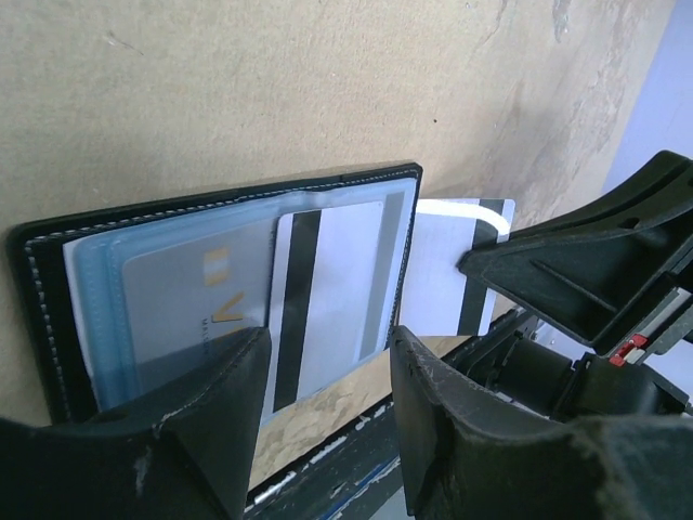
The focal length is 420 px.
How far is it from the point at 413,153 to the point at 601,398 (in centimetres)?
29.4

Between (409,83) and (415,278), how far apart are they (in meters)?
0.10

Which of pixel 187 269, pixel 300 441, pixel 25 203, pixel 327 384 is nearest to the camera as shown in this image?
pixel 25 203

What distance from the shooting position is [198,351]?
134 millimetres

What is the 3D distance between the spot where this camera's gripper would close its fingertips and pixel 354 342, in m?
0.06

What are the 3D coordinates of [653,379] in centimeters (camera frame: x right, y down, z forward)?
(25.8, 9.9, 35.6)

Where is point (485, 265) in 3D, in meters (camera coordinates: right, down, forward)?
(0.070, 0.001, 0.220)

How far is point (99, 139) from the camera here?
0.313 ft

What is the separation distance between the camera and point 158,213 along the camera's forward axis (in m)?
0.11

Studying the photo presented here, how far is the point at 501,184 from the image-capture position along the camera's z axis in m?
0.29

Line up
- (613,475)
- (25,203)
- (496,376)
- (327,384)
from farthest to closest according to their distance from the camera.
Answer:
(496,376), (327,384), (25,203), (613,475)

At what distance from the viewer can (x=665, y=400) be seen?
353 millimetres

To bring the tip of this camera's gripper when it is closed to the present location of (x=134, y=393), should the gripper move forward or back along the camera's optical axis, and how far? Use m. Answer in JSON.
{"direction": "back", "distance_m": 0.027}

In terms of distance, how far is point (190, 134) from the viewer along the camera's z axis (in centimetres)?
11.1

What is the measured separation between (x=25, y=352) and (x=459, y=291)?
0.19 meters

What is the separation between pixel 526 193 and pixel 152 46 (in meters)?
0.31

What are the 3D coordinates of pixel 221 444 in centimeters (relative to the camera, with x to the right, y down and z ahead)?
(-2.8, 3.9, 8.9)

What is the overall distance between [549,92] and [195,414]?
0.31 meters

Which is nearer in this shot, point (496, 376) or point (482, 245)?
point (482, 245)

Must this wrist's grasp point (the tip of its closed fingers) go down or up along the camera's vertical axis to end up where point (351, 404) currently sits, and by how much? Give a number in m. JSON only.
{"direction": "down", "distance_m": 0.057}

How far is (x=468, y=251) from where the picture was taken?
223 millimetres

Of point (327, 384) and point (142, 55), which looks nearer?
point (142, 55)

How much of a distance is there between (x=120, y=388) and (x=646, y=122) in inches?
26.01

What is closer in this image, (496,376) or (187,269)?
(187,269)

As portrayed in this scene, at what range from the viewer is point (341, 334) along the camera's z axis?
0.19 metres

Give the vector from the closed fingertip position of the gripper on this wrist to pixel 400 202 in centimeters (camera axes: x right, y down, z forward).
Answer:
(2.9, -5.2, 3.9)

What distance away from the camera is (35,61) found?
8.2cm
